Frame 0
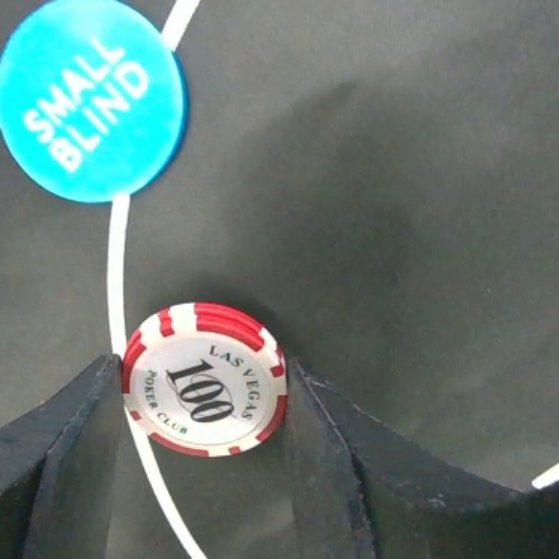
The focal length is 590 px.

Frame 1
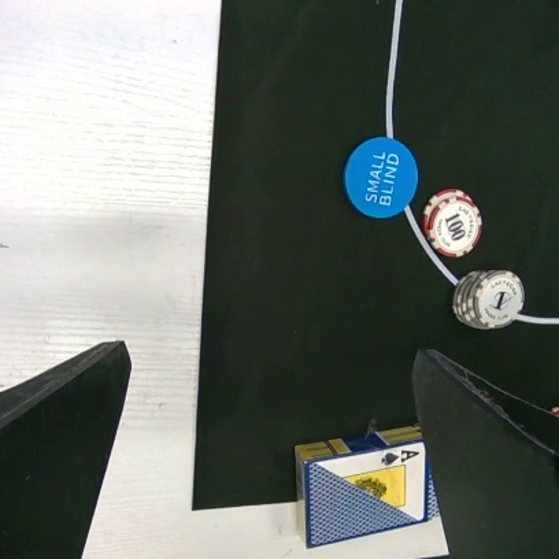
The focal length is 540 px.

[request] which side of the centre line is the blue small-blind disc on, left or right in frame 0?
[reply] left
